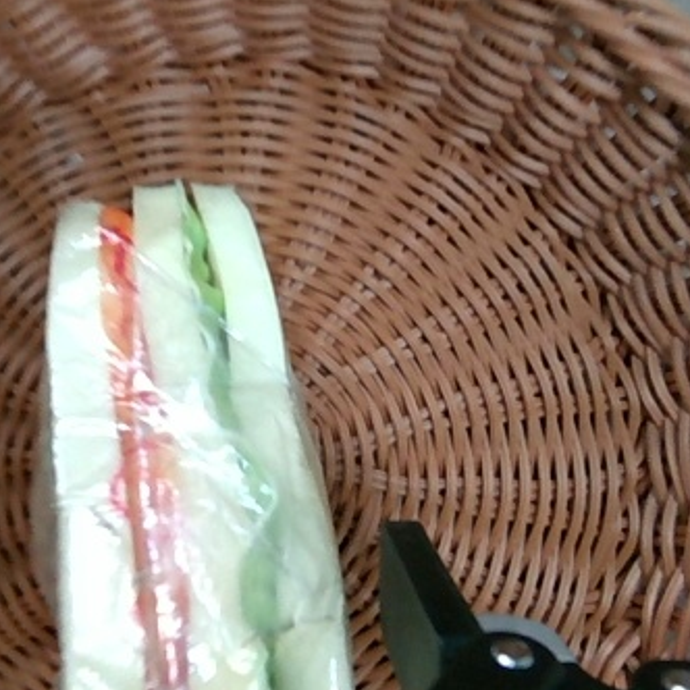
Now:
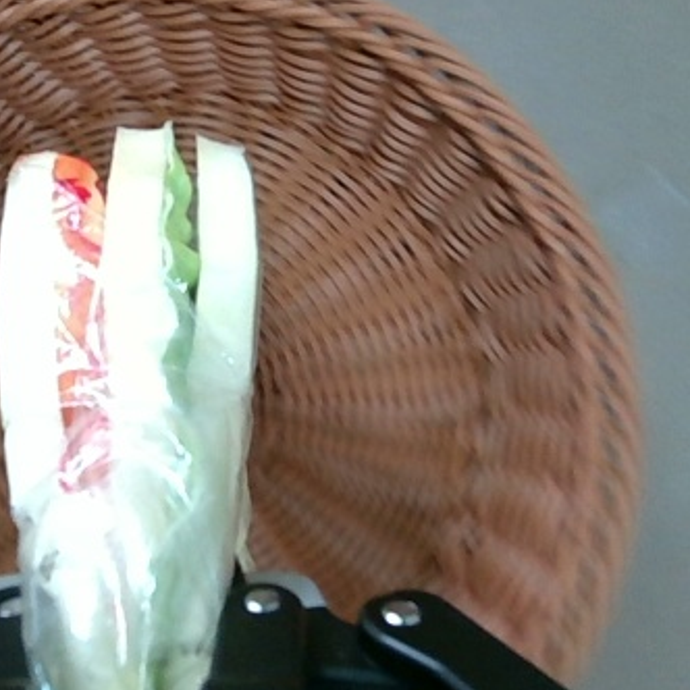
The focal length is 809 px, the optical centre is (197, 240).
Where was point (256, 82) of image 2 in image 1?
[355, 47]
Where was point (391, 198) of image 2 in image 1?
[523, 207]
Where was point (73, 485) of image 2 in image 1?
moved
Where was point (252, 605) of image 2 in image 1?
on the gripper
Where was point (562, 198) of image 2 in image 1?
out of view
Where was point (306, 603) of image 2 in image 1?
on the gripper
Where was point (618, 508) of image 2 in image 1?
out of view
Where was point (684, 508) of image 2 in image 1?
out of view
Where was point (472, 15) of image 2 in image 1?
out of view
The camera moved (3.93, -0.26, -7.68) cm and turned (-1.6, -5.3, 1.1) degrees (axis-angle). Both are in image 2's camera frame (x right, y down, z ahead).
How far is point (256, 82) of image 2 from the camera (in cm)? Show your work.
Same point in image 1: (355, 47)
Lens distortion: small
Without the rotation = (355, 47) rotated by (1.6, 5.3, -1.1) degrees = (432, 14)
Shift in x = 432 - 256 = 176 px
Pixels from centre = 432 - 197 = 235 px
Depth = (focal length · move right - pixels from centre · move ahead) / shift = (809 · 3.93 - 235 · (-7.68)) / 176 = (3179.37 - (-1804.8)) / 176 = 4984.17 / 176 = 28.3 cm
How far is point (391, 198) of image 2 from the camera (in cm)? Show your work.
Same point in image 1: (523, 207)
Lens distortion: small
Without the rotation = (523, 207) rotated by (1.6, 5.3, -1.1) degrees = (613, 175)
Shift in x = 613 - 391 = 222 px
Pixels from centre = 613 - 197 = 416 px
Depth = (focal length · move right - pixels from centre · move ahead) / shift = (809 · 3.93 - 416 · (-7.68)) / 222 = (3179.37 - (-3194.88)) / 222 = 6374.25 / 222 = 28.7 cm
